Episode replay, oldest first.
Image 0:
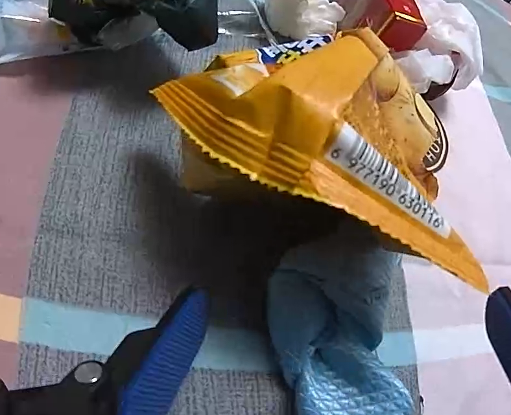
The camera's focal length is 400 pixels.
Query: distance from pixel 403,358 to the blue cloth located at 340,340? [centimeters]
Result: 4.9 centimetres
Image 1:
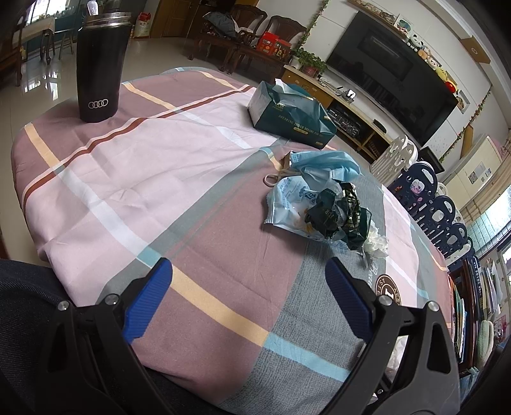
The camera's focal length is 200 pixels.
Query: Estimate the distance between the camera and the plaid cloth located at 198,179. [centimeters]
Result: 20.1 centimetres
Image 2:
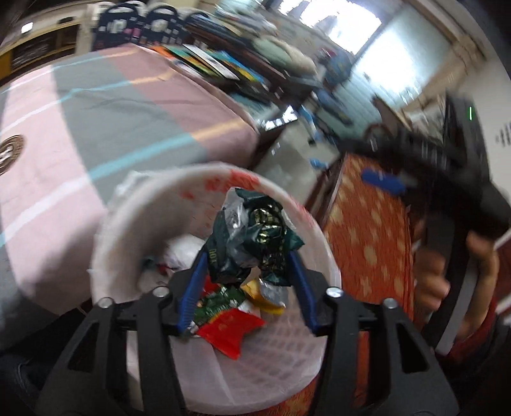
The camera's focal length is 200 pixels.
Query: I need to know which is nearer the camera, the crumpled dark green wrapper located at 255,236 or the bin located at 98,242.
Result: The crumpled dark green wrapper
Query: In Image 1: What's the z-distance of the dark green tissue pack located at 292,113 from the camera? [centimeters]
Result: 29.8 centimetres
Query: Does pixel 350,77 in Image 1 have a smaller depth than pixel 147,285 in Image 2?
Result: No
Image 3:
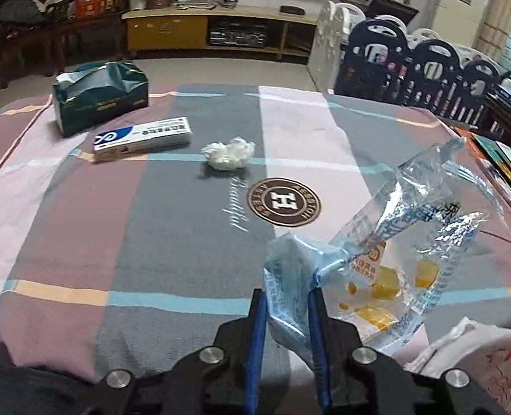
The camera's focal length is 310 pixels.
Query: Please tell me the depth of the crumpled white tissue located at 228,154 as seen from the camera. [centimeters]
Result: 35.0 centimetres
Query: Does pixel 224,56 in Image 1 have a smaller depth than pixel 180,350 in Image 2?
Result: No
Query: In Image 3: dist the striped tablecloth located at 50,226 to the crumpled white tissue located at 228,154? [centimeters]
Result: 22.1 centimetres
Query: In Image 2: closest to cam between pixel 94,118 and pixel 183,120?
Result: Pixel 94,118
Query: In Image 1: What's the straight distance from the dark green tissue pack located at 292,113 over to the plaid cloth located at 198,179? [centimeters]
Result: 20.3 centimetres
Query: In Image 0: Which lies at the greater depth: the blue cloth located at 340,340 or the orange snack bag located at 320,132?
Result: The blue cloth
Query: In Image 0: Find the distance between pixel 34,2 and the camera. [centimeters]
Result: 13.8 centimetres
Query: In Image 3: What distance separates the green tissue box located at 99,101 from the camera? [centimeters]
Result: 40.7 centimetres
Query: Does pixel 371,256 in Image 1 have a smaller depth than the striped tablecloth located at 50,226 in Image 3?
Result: Yes
